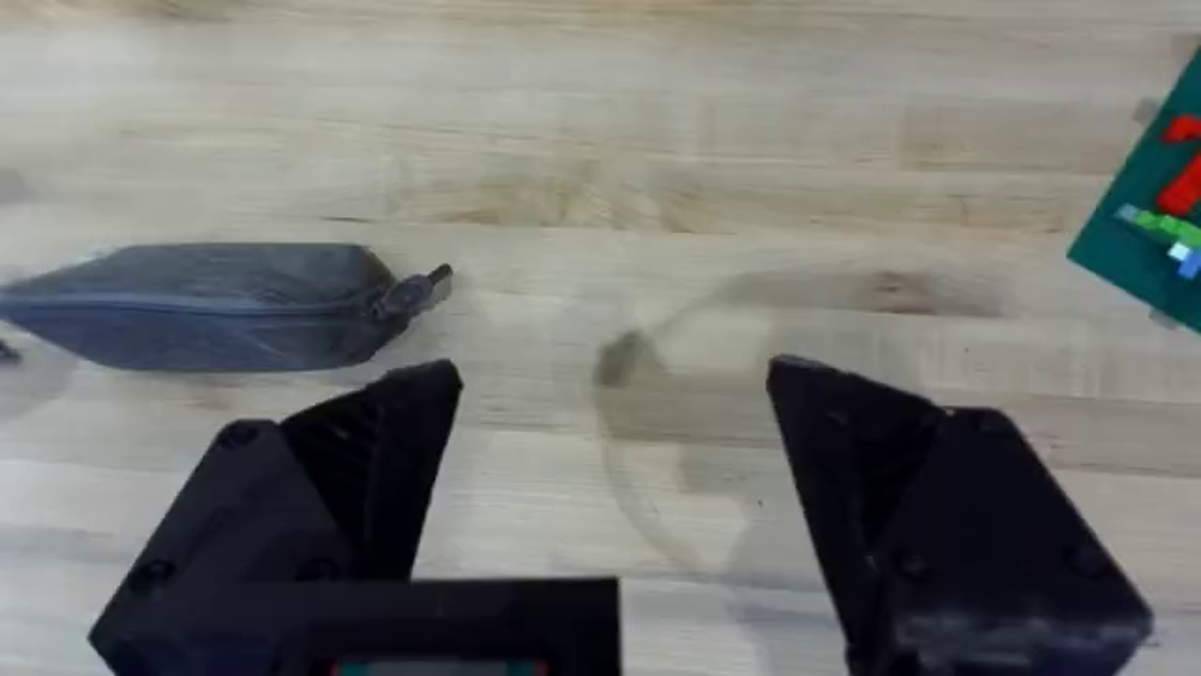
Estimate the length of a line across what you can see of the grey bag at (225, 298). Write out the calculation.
Physical size ≈ 7.8 cm
Edge pixels: (225, 245), (225, 370)
Apparent size = 370 - 245 = 125 px
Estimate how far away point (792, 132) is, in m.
0.439
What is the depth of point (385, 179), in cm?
46.4
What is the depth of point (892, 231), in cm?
43.2
